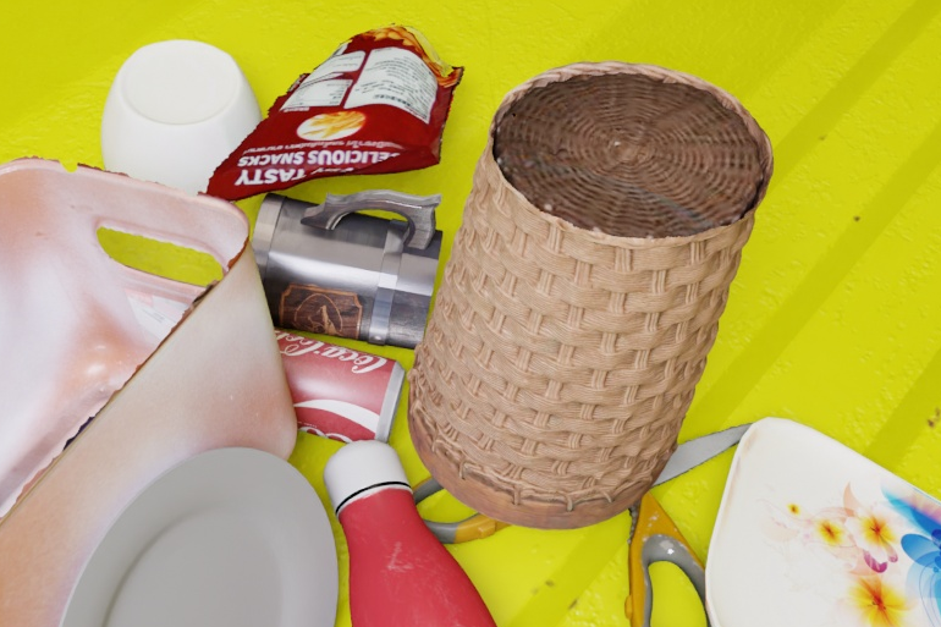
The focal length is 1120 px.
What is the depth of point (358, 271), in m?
0.624
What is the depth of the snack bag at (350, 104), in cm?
70.4
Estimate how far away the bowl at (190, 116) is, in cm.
75.0
